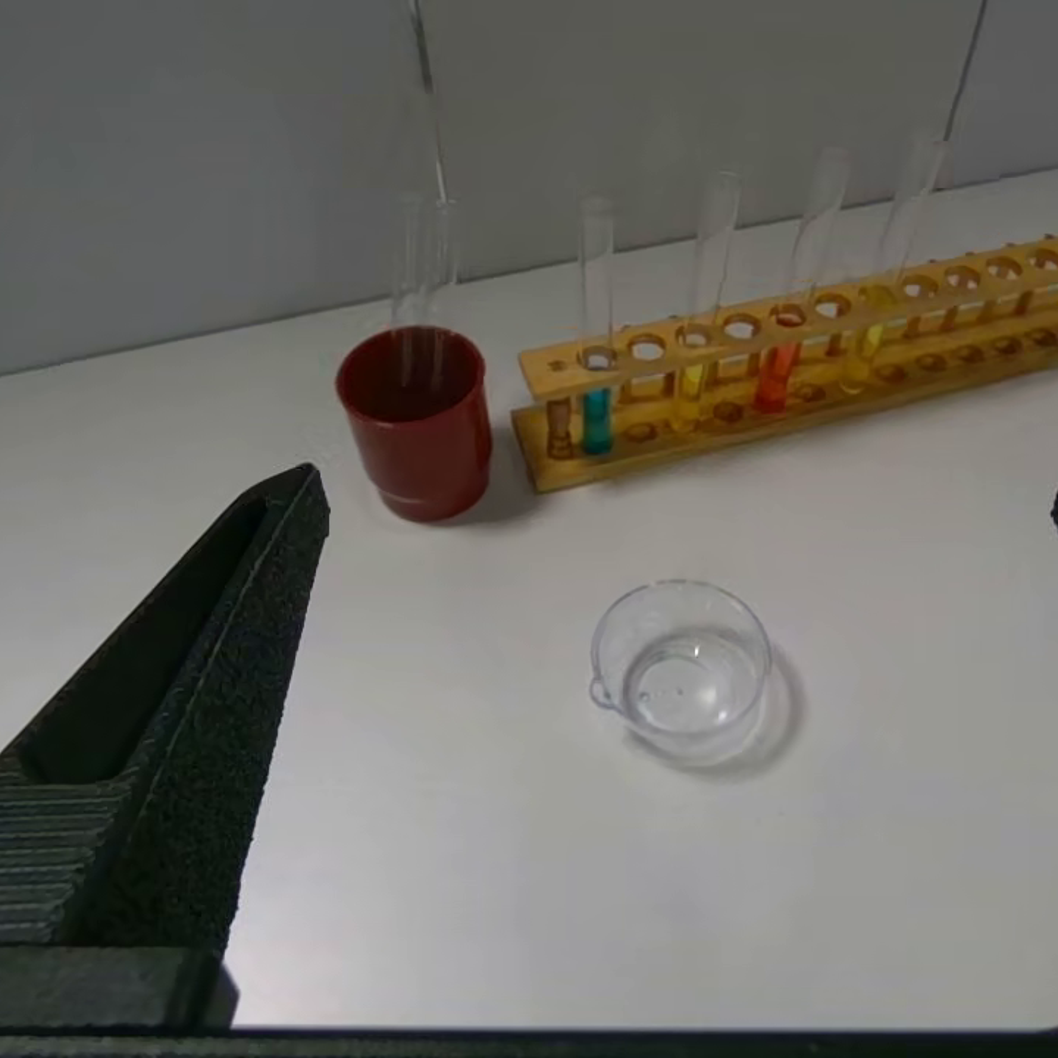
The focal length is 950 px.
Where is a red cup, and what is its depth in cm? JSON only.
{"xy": [431, 465], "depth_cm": 52.2}
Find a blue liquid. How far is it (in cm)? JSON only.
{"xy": [595, 443], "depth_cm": 57.5}
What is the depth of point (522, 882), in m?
0.43
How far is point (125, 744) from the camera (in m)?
0.08
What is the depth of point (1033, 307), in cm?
65.1
